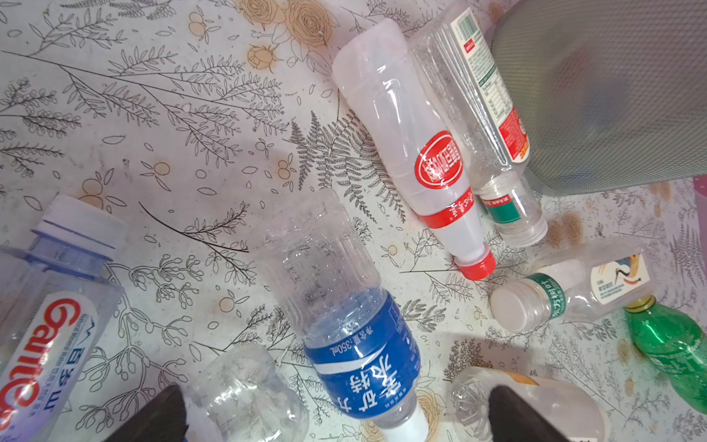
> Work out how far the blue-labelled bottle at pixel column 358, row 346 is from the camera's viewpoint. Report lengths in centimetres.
It's 17.1 cm away.
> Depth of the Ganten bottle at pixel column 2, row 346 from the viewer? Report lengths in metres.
Roughly 0.112 m.
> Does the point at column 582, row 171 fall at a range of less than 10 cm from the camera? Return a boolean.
false
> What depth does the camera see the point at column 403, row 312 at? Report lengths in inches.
It's roughly 10.3 in from the lens.
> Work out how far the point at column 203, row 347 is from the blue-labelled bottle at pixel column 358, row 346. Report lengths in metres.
Roughly 0.097 m in a straight line.
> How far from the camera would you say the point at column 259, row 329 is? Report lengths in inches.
That's 8.1 in.
